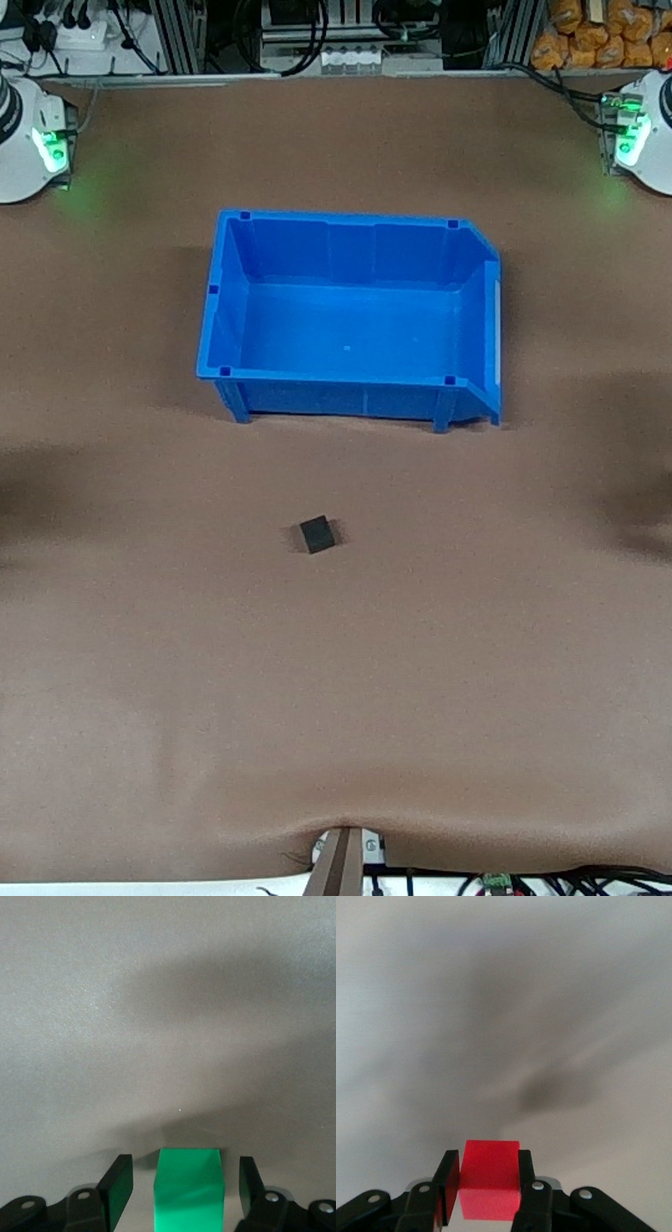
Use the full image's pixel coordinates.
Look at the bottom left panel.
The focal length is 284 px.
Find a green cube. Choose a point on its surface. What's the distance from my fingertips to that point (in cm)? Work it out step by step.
Where the fingertips would meet: pixel (185, 1181), depth ~ 16.4 cm
Green cube: pixel (188, 1196), depth ~ 12.9 cm
Ahead = object depth - fingertip depth = 12.9 - 16.4 = -3.5 cm
Right of the fingertips ~ 0.3 cm
Down from the fingertips ~ -0.7 cm
Distance = sqrt(ahead**2 + right**2 + down**2) = sqrt((-3.5)**2 + 0.3**2 + (-0.7)**2) = 3.6 cm
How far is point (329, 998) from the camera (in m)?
0.141
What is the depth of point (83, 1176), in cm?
16.4
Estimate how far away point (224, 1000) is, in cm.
14.1
